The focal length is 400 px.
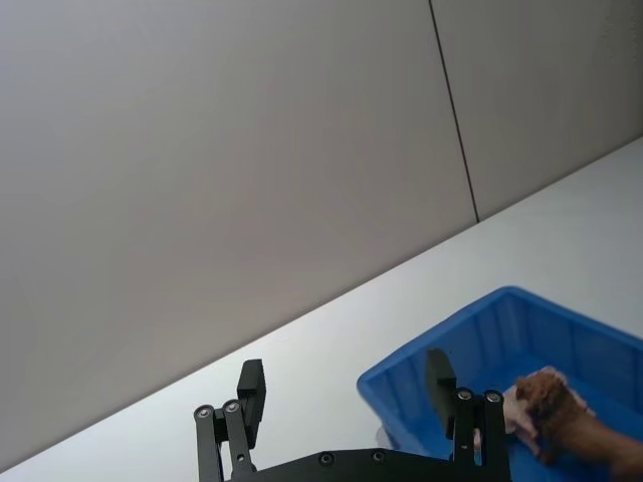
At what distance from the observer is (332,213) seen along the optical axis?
0.57 m

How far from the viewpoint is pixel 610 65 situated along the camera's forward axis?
67.2 cm

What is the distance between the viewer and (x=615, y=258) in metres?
0.47

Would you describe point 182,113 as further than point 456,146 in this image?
No

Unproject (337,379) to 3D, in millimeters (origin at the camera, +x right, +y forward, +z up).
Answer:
(15, 442, -161)

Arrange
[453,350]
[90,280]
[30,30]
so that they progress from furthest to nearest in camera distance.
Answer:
[90,280] → [30,30] → [453,350]

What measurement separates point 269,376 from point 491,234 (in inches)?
15.51

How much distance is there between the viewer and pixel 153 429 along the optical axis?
1.508 feet

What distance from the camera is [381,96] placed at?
21.93 inches

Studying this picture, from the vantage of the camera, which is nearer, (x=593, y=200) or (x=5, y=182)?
(x=5, y=182)

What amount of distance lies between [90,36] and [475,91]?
51.9 centimetres

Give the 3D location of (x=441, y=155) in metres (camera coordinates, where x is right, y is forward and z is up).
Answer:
(0.184, 0.614, 0.124)

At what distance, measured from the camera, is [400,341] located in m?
0.46

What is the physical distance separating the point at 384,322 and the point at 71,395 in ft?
1.34

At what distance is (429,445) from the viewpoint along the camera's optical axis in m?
0.33

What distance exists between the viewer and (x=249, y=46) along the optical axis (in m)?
0.48

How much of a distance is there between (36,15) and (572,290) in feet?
2.13

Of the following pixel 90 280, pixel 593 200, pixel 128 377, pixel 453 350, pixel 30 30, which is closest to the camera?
pixel 453 350

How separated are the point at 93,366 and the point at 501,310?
1.605ft

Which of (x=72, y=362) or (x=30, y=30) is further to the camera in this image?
(x=72, y=362)

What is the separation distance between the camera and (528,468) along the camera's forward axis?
0.939 ft

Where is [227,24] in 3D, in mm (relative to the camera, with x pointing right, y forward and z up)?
(-114, 469, 251)

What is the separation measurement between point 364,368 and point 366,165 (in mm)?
282
